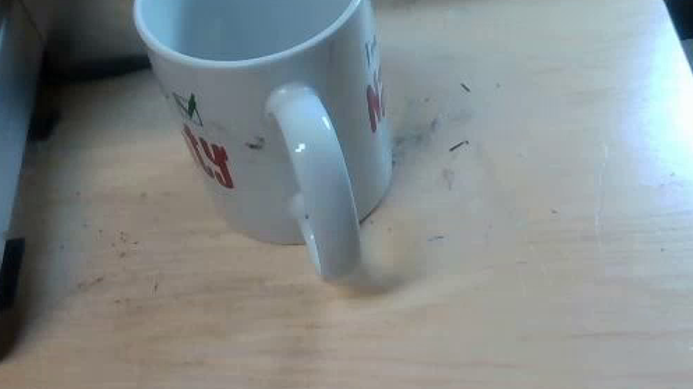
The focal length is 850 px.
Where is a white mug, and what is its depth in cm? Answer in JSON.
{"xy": [264, 94], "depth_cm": 28.6}
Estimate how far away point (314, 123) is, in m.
0.276
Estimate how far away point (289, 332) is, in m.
0.330
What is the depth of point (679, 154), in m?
0.363
